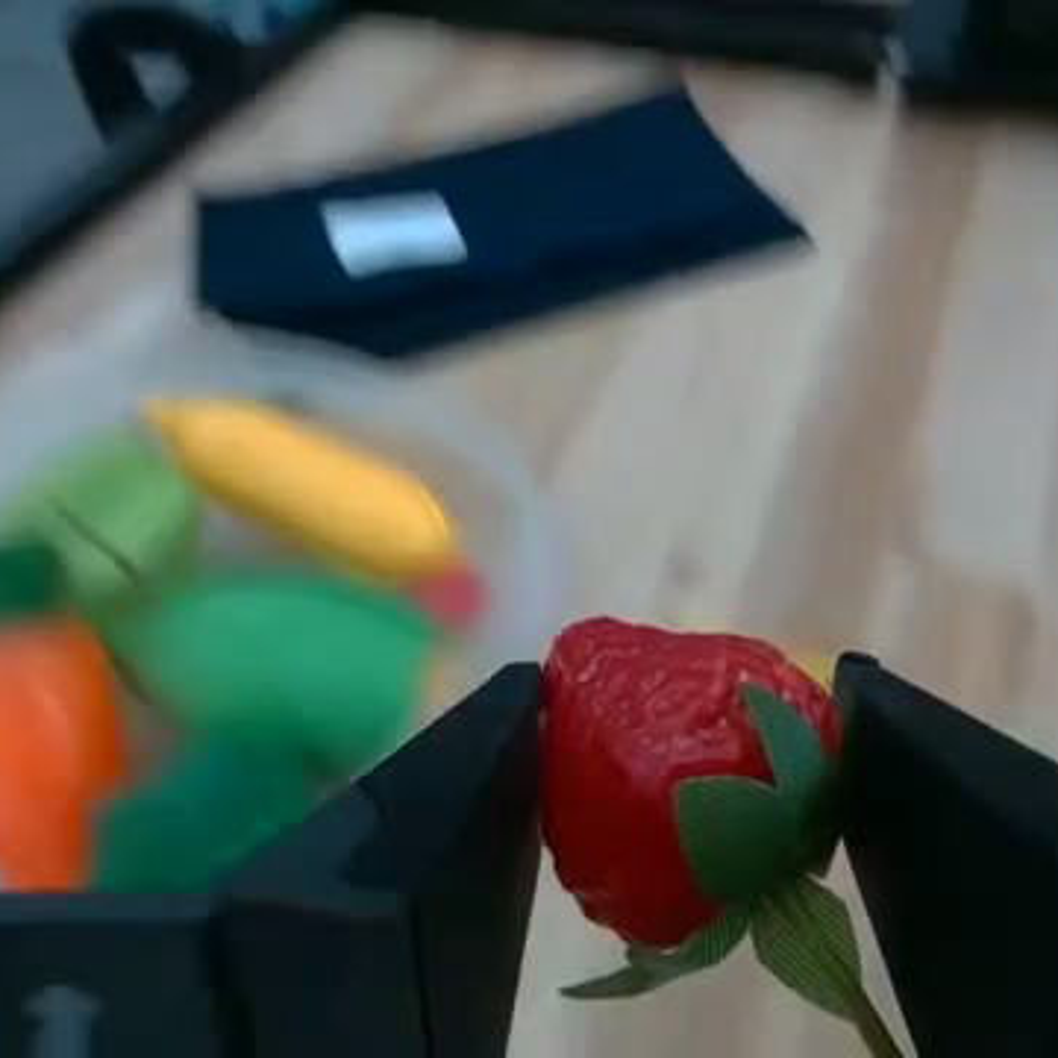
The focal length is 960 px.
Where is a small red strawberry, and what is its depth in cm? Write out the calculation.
Location: (692, 724)
Edge pixels: (553, 863), (836, 824)
Span in pixels = sqrt((836 - 553)**2 + (863 - 824)**2) = 286 px
Real span ~ 2.8 cm
Depth = focal length * real span / span in pixels = 960 * 2.8 / 286 = 9.4 cm
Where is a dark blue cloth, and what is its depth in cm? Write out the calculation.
Location: (601, 204)
Edge pixels: (199, 302), (743, 176)
Span in pixels = sqrt((743 - 199)**2 + (302 - 176)**2) = 558 px
Real span ~ 22.9 cm
Depth = focal length * real span / span in pixels = 960 * 22.9 / 558 = 39.4 cm
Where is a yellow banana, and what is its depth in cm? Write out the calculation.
Location: (295, 480)
Edge pixels: (277, 534), (325, 433)
Span in pixels = sqrt((325 - 277)**2 + (534 - 433)**2) = 112 px
Real span ~ 3.2 cm
Depth = focal length * real span / span in pixels = 960 * 3.2 / 112 = 27.4 cm
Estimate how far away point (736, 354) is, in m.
0.354
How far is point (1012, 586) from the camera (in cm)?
28.2
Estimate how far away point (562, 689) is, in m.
0.100
